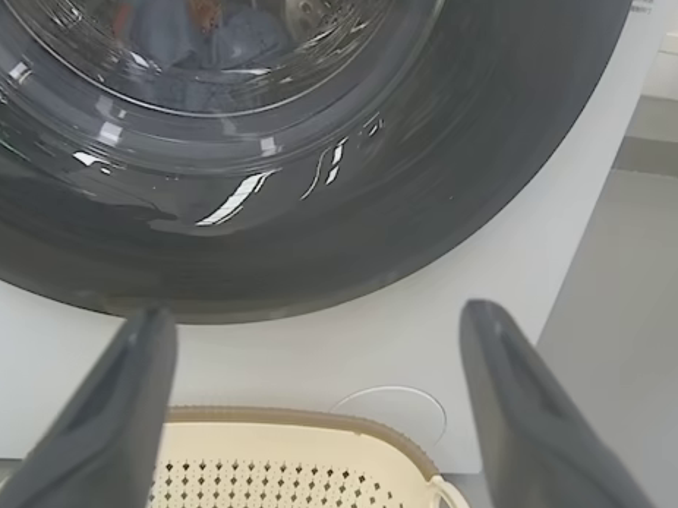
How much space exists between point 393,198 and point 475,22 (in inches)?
4.38

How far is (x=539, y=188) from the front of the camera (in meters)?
0.47

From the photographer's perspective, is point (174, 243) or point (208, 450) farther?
point (208, 450)

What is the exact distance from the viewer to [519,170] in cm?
41.4

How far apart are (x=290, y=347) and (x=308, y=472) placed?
0.10 m

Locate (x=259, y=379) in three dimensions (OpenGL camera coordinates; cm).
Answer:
(-6.0, -9.6, -55.5)

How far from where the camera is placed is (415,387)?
0.58 metres

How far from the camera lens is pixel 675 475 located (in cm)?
71.1

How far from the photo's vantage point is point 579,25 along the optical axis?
0.37 metres

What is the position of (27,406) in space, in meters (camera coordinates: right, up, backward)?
(-0.236, -0.116, -0.551)

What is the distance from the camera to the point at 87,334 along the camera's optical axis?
0.51 m

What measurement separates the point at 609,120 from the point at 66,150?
0.34 m

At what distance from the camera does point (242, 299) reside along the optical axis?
45.2 centimetres

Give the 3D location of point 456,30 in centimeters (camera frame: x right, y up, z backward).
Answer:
(6.4, 12.2, -38.4)

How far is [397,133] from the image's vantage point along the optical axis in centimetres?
41.6

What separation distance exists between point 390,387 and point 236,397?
12.0cm

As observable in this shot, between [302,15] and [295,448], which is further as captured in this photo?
[295,448]

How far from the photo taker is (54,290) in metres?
0.44

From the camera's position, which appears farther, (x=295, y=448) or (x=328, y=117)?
(x=295, y=448)

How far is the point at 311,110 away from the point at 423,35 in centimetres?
8.6

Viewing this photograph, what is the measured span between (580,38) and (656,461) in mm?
506
